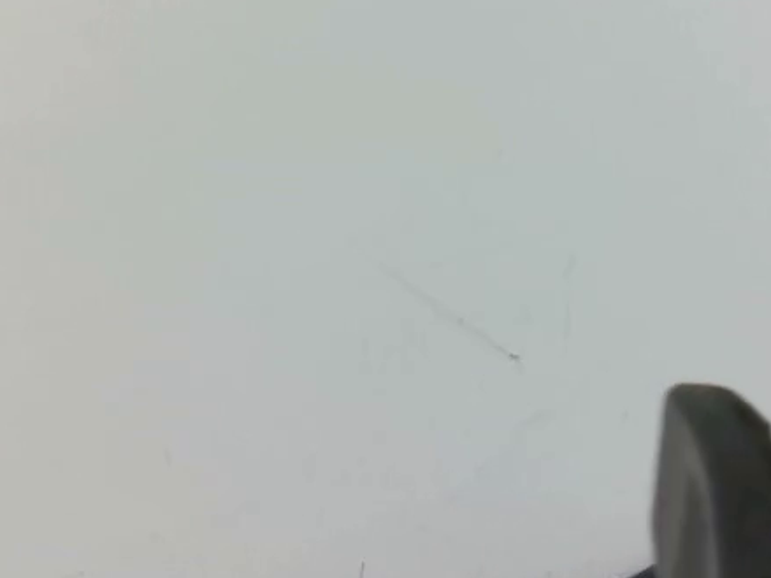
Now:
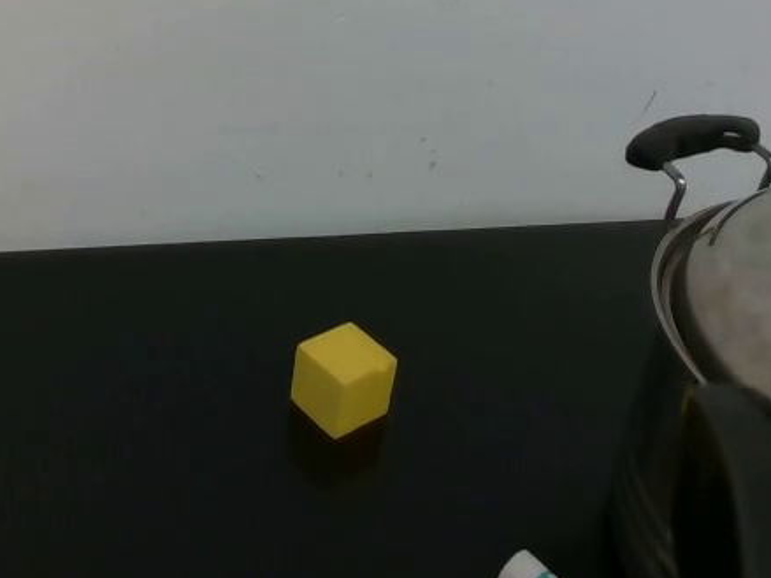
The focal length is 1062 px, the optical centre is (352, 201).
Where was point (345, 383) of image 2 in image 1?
out of view
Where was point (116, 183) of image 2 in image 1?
out of view
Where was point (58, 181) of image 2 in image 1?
out of view
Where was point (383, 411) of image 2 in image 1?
out of view
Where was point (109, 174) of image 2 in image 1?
out of view
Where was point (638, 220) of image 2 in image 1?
out of view
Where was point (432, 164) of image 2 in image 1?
out of view
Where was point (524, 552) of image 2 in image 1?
out of view
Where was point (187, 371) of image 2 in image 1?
out of view
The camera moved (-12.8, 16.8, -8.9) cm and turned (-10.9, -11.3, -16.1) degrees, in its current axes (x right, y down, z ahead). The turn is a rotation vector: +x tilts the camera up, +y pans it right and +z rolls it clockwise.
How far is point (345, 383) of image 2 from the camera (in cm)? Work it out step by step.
Match in image 1: out of view, so can't triangulate
Estimated depth ≈ 51.3 cm
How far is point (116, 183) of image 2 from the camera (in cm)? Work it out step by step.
Match in image 1: out of view, so can't triangulate
Estimated depth ≈ 64.2 cm
